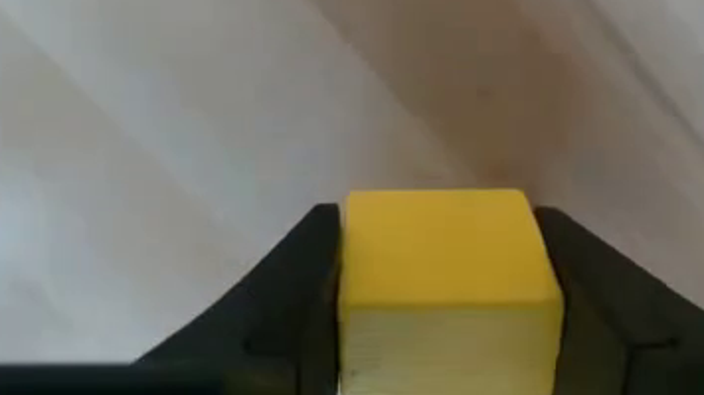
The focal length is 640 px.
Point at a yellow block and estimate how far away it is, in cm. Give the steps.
Location: (449, 309)
Endpoints: (341, 320), (560, 320)
Apparent size = 560 - 341 = 219 px
Actual size ≈ 2.8 cm
Depth = focal length · actual size / apparent size = 640 · 2.8 / 219 = 8.2 cm
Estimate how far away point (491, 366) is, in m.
0.084
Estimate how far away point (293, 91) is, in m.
0.117
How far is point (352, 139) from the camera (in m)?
0.119
